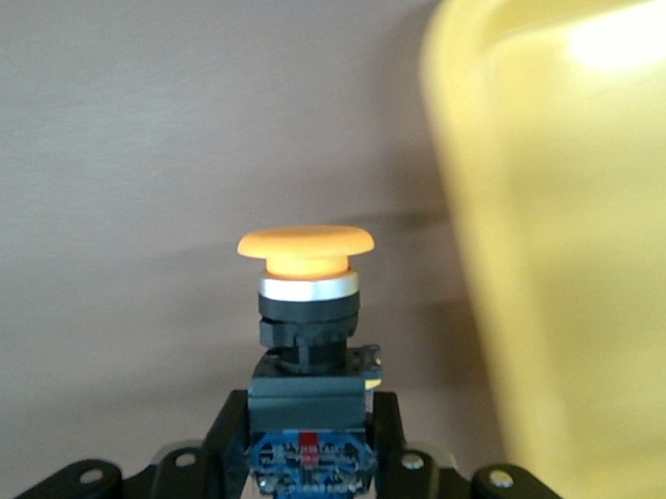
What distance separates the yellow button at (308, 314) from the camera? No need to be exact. 141 millimeters
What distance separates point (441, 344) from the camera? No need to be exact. 222 millimeters
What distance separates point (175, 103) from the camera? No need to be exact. 209 millimeters
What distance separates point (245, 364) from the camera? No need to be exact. 226 millimeters
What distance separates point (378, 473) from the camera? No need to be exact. 125 millimeters
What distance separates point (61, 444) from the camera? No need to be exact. 234 millimeters
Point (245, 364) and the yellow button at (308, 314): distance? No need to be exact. 96 millimeters
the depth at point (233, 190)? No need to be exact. 214 millimeters
